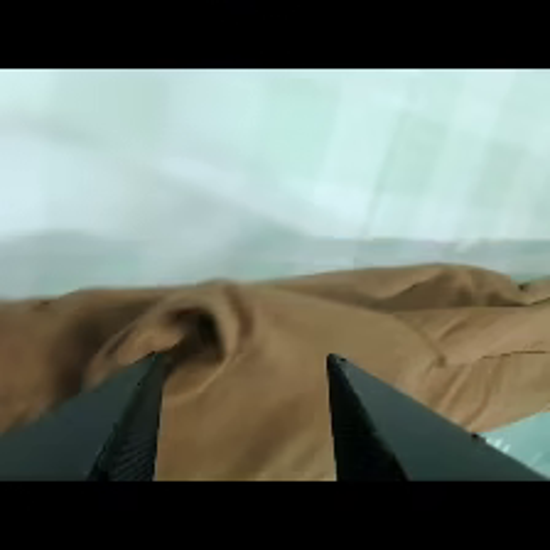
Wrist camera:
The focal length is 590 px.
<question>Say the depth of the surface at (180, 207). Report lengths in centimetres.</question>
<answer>About 23.0 cm.</answer>
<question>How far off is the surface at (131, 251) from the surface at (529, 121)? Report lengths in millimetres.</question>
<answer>Roughly 246 mm in a straight line.</answer>
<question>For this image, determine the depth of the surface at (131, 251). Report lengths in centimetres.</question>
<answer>22.6 cm or so.</answer>
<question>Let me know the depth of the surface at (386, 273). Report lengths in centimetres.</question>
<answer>Somewhere near 31.5 cm.</answer>
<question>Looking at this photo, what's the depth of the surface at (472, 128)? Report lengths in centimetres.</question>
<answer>The depth is 31.1 cm.</answer>
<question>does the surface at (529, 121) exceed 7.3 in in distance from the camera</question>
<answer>yes</answer>
